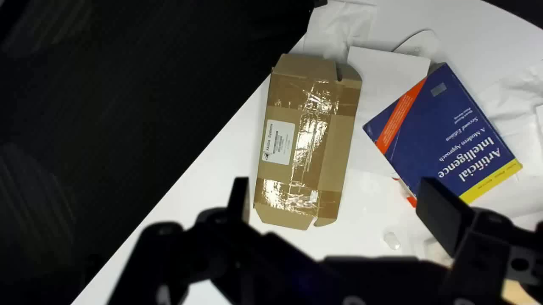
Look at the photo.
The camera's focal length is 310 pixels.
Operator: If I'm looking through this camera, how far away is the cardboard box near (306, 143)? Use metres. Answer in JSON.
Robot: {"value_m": 0.526}
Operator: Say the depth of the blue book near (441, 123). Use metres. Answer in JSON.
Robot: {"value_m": 0.544}
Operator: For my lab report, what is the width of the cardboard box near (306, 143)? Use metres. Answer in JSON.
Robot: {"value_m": 0.149}
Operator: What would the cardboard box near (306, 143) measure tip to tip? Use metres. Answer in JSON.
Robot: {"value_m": 0.311}
